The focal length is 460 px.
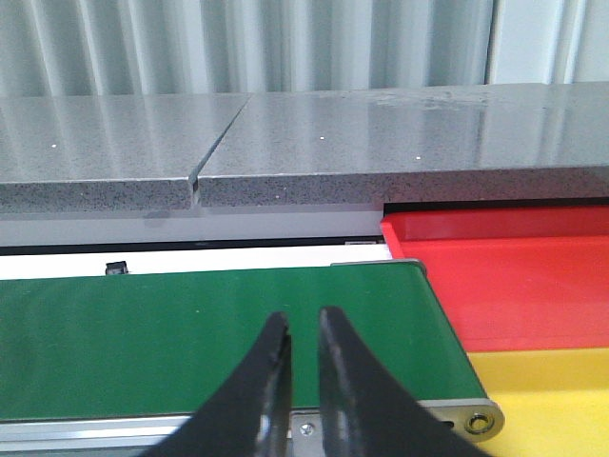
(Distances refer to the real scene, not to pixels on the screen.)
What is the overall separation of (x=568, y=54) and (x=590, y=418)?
85.3 cm

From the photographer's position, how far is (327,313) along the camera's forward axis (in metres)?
0.107

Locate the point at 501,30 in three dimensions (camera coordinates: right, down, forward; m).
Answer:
(0.388, -0.374, 0.939)

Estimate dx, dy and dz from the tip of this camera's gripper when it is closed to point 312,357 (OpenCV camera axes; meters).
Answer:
(0.002, 0.053, 0.166)

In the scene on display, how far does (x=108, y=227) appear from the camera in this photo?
22.02 inches

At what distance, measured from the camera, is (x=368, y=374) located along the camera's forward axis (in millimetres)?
85

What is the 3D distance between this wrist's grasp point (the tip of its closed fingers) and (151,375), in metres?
0.192

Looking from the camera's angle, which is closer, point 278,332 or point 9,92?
point 278,332

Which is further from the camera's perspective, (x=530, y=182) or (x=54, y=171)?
(x=54, y=171)

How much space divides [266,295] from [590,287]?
0.324 m

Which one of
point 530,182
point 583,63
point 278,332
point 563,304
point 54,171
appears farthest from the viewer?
point 583,63

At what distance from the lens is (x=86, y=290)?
358 mm

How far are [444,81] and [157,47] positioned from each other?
24.07 inches

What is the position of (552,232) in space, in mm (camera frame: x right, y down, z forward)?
(283, 17, 543)

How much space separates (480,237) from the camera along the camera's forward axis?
54.7cm

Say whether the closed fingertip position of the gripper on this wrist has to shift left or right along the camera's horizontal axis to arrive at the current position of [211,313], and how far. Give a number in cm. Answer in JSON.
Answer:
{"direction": "left", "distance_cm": 6.8}

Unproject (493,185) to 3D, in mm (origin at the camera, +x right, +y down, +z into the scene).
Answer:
(203, -36, 512)

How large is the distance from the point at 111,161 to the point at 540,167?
19.63 inches

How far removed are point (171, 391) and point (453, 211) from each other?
15.10 inches

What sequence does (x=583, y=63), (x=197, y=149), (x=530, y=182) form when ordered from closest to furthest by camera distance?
(x=530, y=182)
(x=197, y=149)
(x=583, y=63)

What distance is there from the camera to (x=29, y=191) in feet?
1.714

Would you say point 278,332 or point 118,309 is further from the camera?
point 118,309

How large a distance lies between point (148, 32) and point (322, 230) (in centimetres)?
65.6

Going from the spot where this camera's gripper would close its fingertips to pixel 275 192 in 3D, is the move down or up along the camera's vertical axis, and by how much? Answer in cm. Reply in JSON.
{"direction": "up", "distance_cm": 6.1}

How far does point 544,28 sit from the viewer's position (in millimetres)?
932

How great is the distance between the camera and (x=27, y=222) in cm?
55.8

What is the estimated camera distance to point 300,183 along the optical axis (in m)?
0.518
